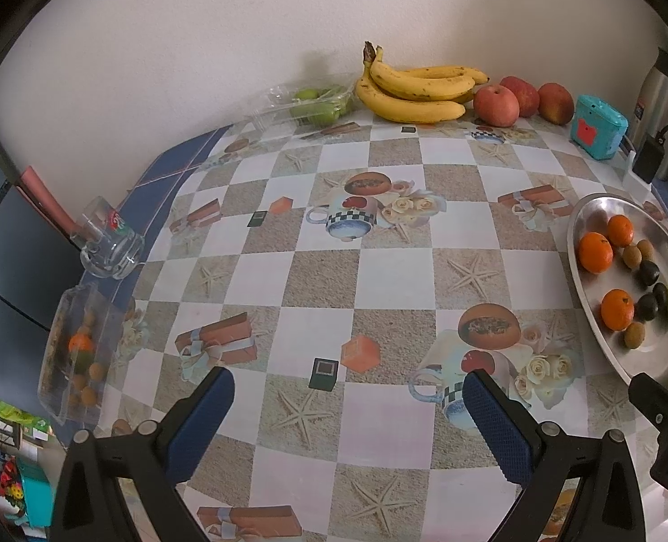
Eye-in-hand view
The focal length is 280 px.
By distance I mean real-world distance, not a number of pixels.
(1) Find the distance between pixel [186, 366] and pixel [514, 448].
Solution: 0.272 m
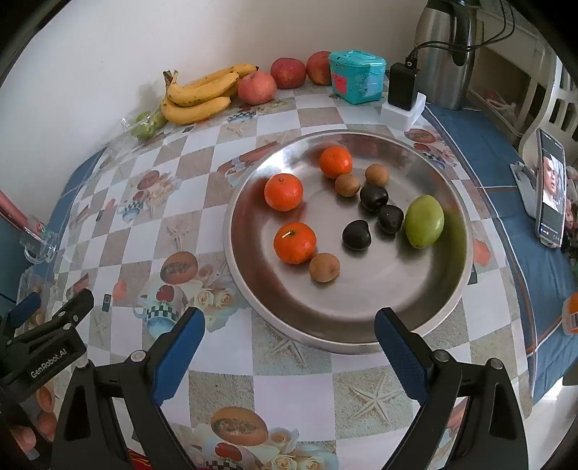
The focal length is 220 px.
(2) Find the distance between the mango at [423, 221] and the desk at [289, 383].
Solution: 0.180 m
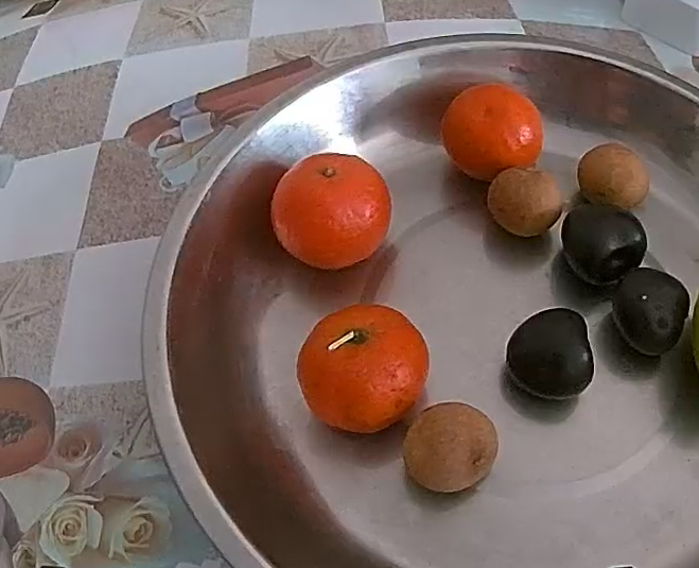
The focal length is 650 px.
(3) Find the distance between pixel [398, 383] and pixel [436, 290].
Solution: 0.054 m
